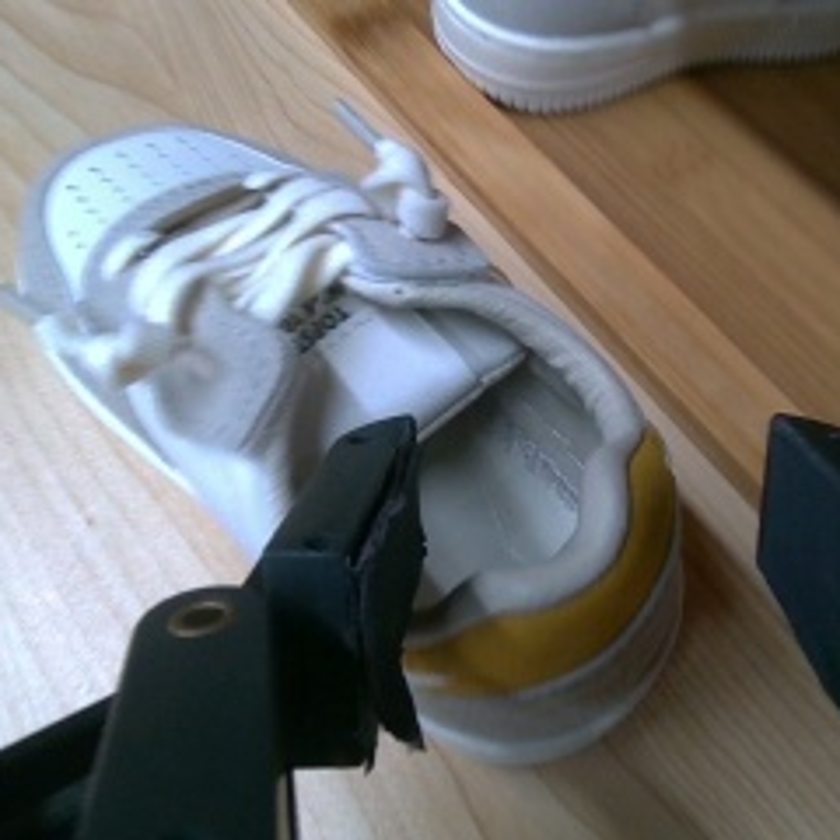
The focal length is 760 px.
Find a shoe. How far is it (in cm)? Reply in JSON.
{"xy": [260, 302], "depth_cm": 12.6}
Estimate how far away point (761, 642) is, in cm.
15.3
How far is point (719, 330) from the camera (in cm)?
18.3
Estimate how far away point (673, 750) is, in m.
0.143
